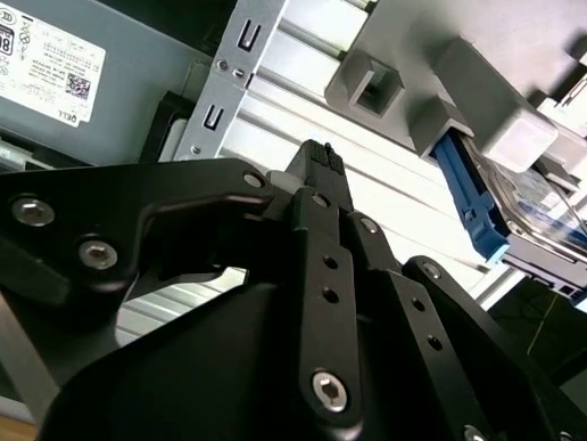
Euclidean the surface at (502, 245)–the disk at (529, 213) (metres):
0.05
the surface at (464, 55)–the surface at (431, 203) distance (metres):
0.15
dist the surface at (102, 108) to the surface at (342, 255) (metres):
0.15
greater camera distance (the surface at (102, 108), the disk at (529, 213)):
disk at (529, 213)
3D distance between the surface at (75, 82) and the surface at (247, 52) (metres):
0.08
